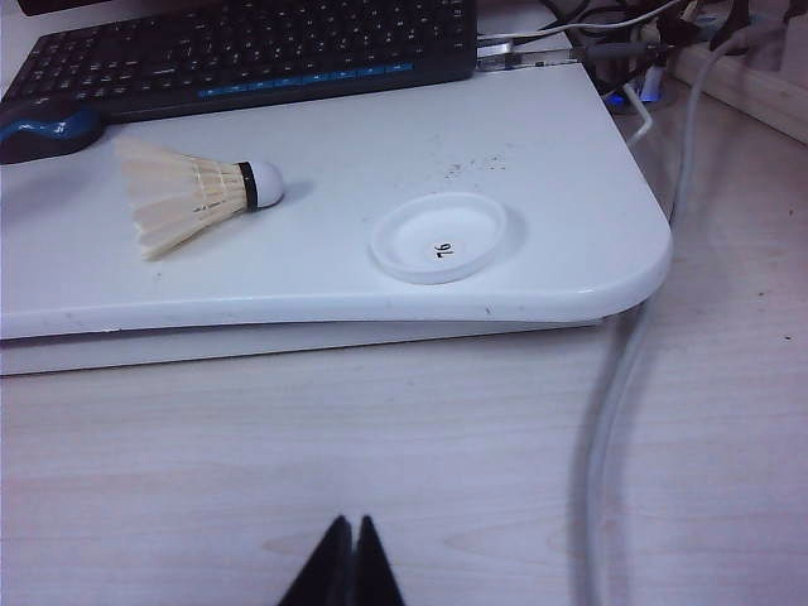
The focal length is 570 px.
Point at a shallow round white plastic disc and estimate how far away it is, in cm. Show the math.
Location: (441, 235)
Endpoints: (373, 258), (510, 218)
Size in the image = √((510 − 373)² + (258 − 218)²) = 143 px
Physical size ≈ 7.1 cm
Distance = focal length × physical size ÷ size in the image = 570 × 7.1 ÷ 143 = 28.3 cm
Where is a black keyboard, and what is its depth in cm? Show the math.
Location: (241, 52)
Endpoints: (12, 80), (476, 26)
Size in the image = √((476 − 12)² + (80 − 26)²) = 467 px
Physical size ≈ 43.0 cm
Distance = focal length × physical size ÷ size in the image = 570 × 43.0 ÷ 467 = 52.5 cm
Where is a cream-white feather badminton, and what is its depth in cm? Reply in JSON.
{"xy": [191, 192], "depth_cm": 32.1}
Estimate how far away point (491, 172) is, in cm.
34.1
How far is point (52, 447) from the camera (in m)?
0.296
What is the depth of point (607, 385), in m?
0.270
